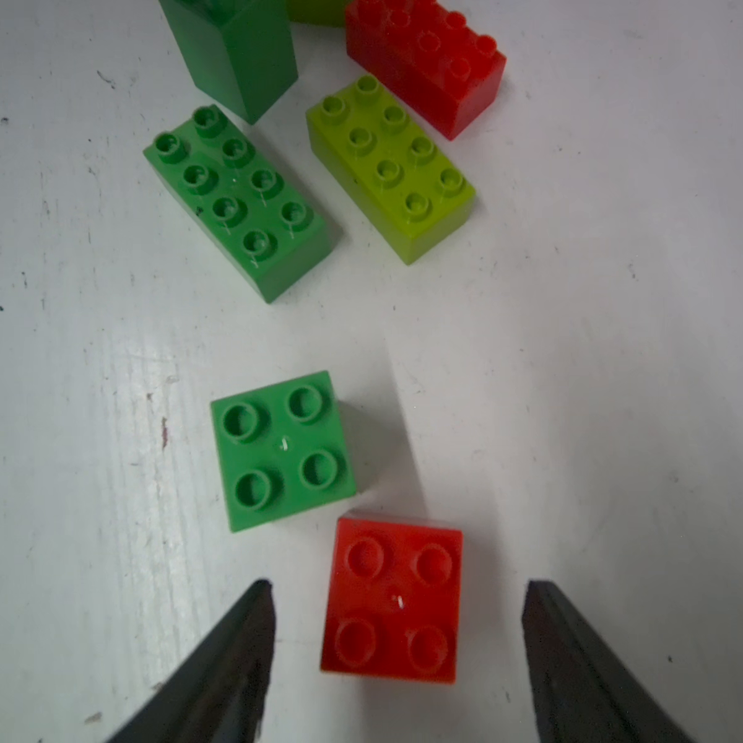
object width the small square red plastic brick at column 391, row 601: 35 millimetres
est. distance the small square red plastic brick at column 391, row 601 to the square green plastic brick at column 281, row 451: 48 millimetres
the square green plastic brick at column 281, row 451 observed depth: 107 millimetres
